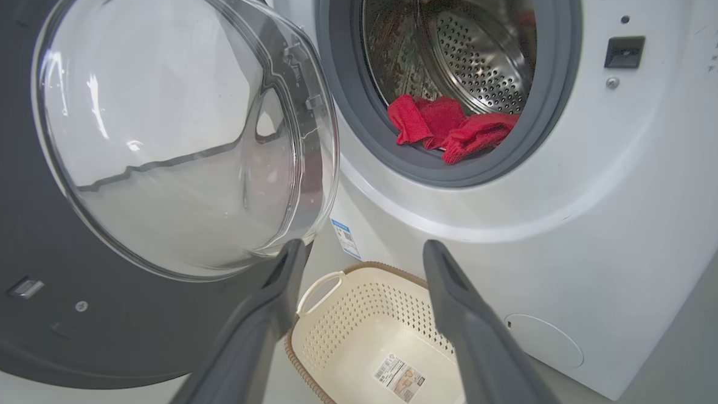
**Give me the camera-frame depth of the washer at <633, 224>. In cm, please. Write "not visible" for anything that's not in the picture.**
24.3 cm.

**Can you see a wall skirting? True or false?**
False.

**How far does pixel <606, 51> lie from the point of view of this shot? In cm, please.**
20.9 cm.

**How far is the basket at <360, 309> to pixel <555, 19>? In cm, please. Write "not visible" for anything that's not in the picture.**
52.1 cm.

